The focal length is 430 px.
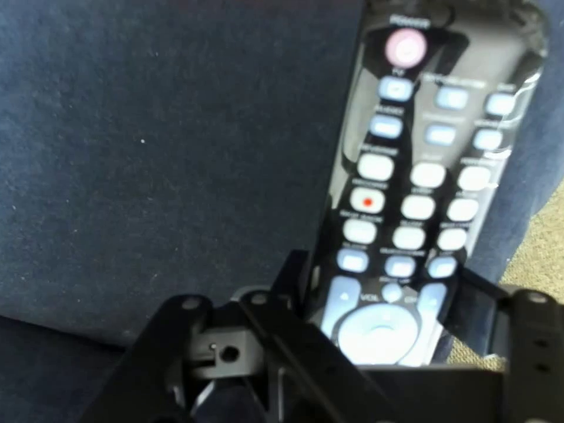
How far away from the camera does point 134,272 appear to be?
0.698ft

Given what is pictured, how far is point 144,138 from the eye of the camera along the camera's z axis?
177 millimetres

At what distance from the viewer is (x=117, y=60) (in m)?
0.16

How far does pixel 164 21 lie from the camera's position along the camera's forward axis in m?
0.16

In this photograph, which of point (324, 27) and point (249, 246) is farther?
point (249, 246)

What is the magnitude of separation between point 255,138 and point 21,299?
0.15 m

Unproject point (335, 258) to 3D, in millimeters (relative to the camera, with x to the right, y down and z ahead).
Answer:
(16, 14, 127)

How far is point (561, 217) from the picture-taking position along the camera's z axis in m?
0.40

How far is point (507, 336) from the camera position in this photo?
0.10 meters

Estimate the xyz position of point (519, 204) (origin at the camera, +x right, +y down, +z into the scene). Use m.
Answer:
(0.127, -0.004, 0.230)

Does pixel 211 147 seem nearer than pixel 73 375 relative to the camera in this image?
Yes

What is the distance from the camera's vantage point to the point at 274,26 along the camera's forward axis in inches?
6.26

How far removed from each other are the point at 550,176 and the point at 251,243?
16.4 cm

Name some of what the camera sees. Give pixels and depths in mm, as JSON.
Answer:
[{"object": "navy cushion", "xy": [141, 147], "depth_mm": 178}, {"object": "black remote control", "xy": [405, 227], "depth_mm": 120}]

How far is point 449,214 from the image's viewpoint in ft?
0.39

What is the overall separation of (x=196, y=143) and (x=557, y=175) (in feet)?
0.64

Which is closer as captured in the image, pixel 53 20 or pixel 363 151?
pixel 363 151

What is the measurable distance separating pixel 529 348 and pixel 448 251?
0.04 m
